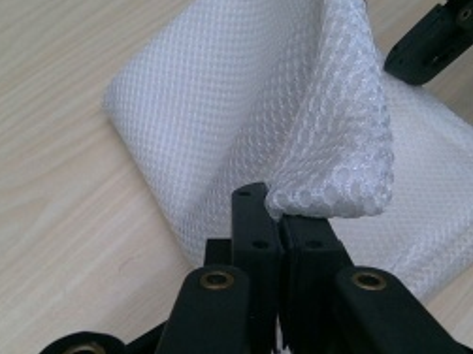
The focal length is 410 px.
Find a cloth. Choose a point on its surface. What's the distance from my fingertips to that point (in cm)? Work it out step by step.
Where the fingertips would meet: at (278, 225), depth ~ 11.2 cm
Cloth: at (342, 157), depth ~ 10.0 cm
Ahead = object depth - fingertip depth = 10.0 - 11.2 = -1.2 cm
Right of the fingertips ~ 1.5 cm
Down from the fingertips ~ -1.7 cm
Straight-line distance = sqrt(ahead**2 + right**2 + down**2) = sqrt((-1.2)**2 + 1.5**2 + (-1.7)**2) = 2.6 cm
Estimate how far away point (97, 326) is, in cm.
19.3
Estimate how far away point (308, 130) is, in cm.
11.5
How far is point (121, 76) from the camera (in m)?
0.233
